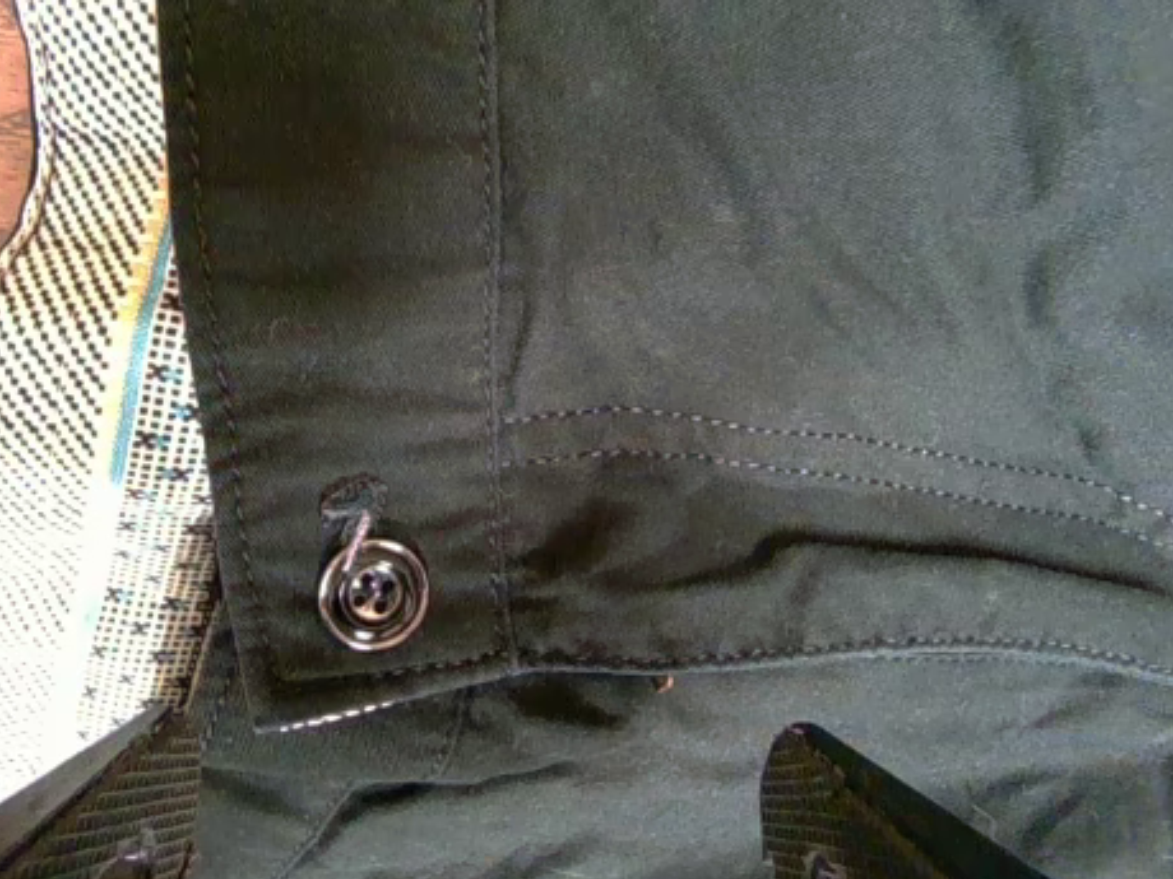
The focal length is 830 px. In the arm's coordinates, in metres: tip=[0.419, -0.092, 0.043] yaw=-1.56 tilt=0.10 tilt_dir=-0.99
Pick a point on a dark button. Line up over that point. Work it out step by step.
Dark button: pixel (368, 600)
Spot straight below the gripper: (457, 551)
Error right in the picture ≈ -0.015 m
Error up in the picture ≈ -0.007 m
Picture right, in the arm's axes = (cos(yaw), sin(yaw)) = (cos(-1.56), sin(-1.56)) = (0.011, -1.000)
Picture up, in the arm's axes = (-sin(yaw), cos(yaw)) = (1.000, 0.011)
Move = error right × picture right + error up × picture up = -0.015 × (0.011, -1.000) + (-0.007) × (1.000, 0.011) = (-0.007, 0.015) m
Target = tip + move = (0.419, -0.092) + (-0.007, 0.015) = (0.412, -0.077) m
Distance to move = √((-0.007)² + 0.015²) = 0.017 m
Already lined up (within 0.02 m)? 0.017 < 0.02, so yes
